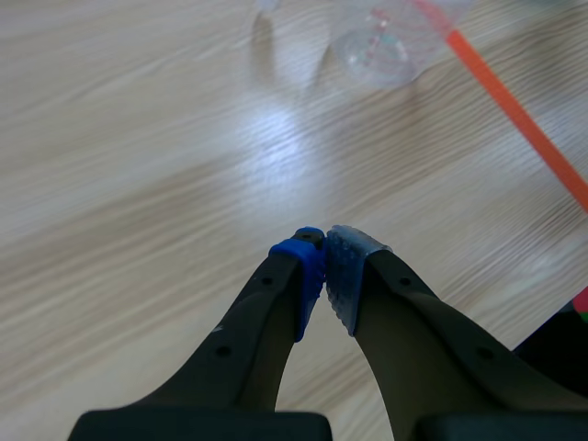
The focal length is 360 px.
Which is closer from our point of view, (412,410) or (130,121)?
(412,410)

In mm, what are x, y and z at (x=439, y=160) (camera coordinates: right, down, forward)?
(104, -50, 263)

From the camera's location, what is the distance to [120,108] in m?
0.233

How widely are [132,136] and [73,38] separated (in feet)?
0.289

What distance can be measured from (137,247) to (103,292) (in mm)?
30

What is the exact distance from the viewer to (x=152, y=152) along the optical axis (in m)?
0.227

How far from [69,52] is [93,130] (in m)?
0.063

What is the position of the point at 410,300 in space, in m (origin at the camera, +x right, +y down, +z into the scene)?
(0.026, 0.017, 0.082)

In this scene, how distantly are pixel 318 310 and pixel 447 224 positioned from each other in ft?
0.359

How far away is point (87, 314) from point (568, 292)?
0.303 m

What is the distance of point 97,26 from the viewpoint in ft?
0.822

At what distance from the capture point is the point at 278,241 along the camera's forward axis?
0.728ft

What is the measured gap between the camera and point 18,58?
0.761 feet

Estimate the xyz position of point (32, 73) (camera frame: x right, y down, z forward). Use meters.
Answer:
(-0.170, -0.100, 0.230)

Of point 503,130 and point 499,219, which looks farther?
point 503,130

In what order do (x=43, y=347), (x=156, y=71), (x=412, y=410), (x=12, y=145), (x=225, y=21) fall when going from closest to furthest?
(x=412, y=410) → (x=43, y=347) → (x=12, y=145) → (x=156, y=71) → (x=225, y=21)

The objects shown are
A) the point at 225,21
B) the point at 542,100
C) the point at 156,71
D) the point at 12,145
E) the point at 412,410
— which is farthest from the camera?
the point at 542,100

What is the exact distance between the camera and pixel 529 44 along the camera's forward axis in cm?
32.1

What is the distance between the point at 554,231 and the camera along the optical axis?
0.260 meters

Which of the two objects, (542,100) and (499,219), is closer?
(499,219)

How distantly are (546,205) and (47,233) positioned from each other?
33.3 centimetres

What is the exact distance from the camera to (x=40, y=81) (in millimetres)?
229

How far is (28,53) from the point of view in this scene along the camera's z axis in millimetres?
234
